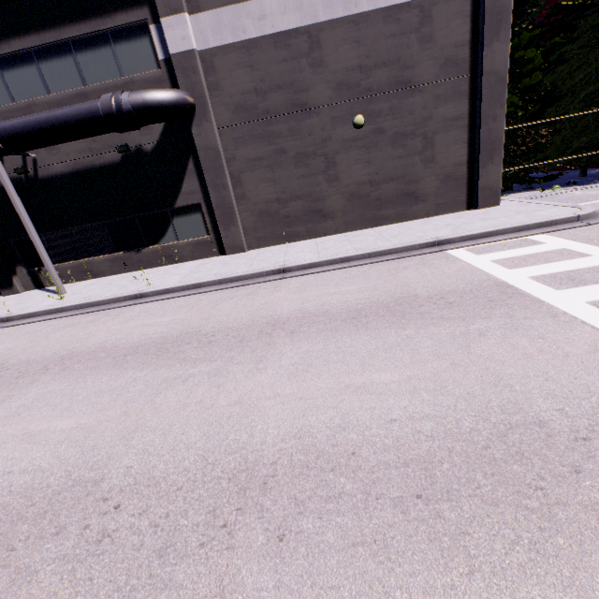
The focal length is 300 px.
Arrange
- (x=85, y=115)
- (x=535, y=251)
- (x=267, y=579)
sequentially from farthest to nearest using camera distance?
(x=85, y=115)
(x=535, y=251)
(x=267, y=579)

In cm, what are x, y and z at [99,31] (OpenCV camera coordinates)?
(-717, -962, 1074)

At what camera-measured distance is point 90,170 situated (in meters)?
12.4

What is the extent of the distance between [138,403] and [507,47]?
15686 mm

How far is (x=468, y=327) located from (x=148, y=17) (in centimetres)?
1433

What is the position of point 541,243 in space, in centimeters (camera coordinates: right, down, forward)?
(665, -153, 823)

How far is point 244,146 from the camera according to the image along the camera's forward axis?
12047 mm

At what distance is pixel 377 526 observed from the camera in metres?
2.56

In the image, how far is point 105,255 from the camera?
1382cm

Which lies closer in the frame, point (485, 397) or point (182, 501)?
point (182, 501)

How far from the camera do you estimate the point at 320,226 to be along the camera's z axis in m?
13.2

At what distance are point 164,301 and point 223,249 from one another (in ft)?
15.4

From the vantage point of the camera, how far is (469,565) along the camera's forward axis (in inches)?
87.0

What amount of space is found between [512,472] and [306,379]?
264 cm

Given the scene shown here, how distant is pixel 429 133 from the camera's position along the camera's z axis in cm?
1184

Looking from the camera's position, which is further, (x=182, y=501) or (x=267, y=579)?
(x=182, y=501)

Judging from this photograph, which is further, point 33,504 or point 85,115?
point 85,115

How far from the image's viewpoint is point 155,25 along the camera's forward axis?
10633 mm

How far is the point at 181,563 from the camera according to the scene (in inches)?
101

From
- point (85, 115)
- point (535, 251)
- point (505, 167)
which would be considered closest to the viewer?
point (535, 251)

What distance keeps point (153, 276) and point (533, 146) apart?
64.9ft

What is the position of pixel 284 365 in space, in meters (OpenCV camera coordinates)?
(-0.26, 1.12, 5.07)

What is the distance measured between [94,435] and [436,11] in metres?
15.5
